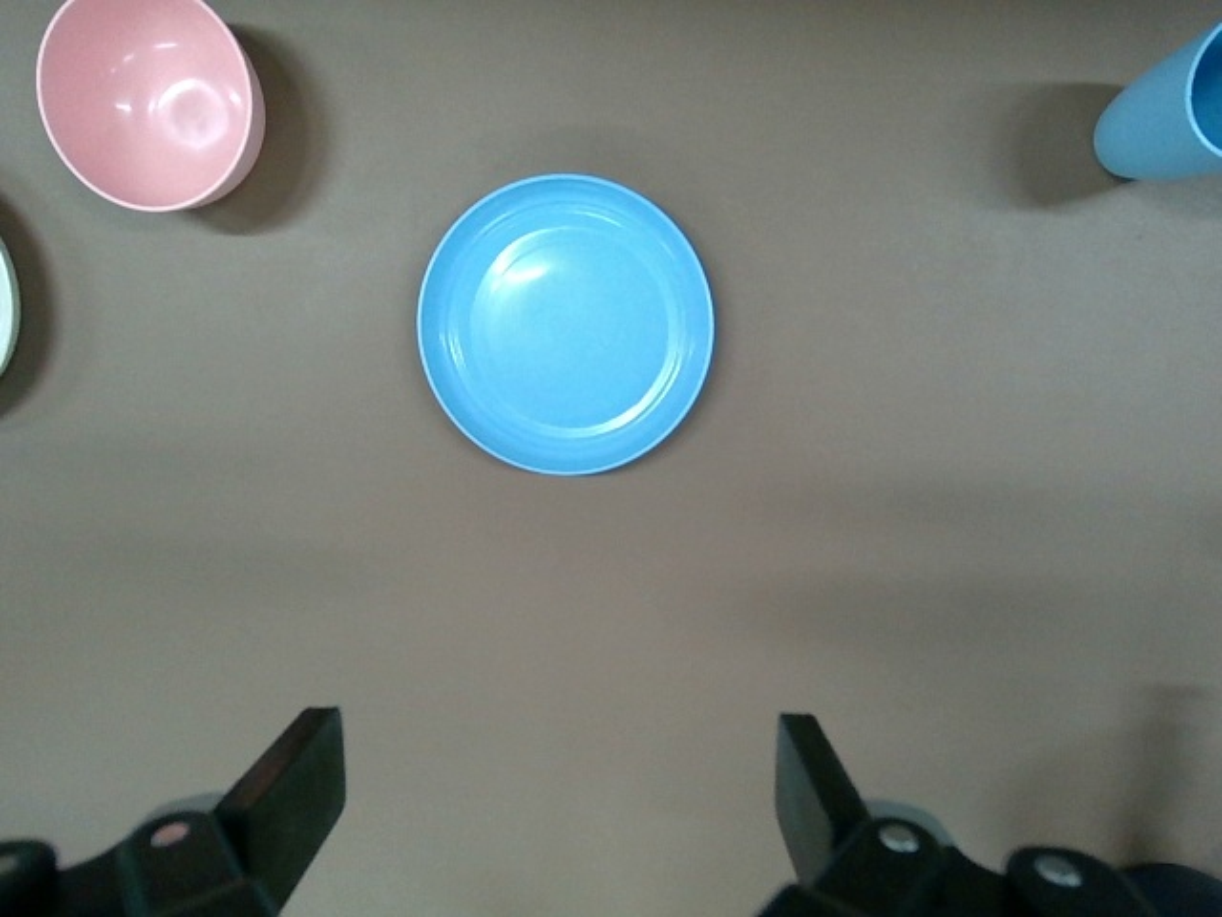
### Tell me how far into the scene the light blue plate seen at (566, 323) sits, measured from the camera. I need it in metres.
0.51 m

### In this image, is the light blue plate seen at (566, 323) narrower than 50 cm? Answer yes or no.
yes

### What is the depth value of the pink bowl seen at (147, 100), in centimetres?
49 cm

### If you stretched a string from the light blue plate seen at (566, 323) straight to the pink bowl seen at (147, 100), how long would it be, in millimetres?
316 mm

